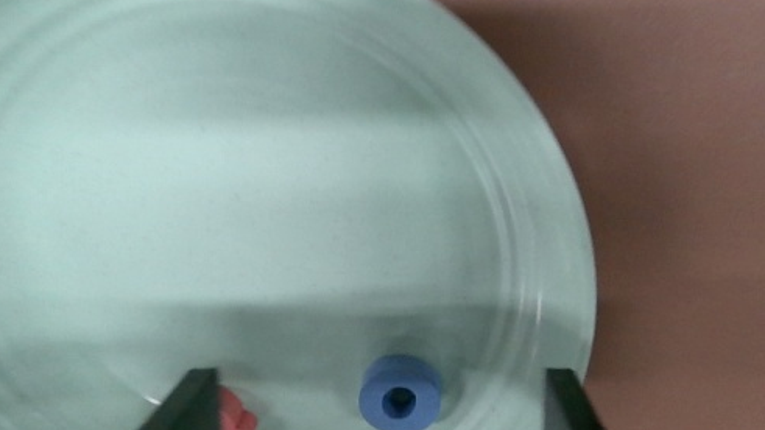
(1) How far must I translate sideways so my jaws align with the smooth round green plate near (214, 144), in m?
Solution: Something like 0.046 m to the left.
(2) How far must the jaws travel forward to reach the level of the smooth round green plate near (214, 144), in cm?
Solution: Close to 0.6 cm.
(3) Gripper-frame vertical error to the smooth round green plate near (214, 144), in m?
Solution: Shift 0.066 m up.
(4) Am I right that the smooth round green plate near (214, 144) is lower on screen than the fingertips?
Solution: No.
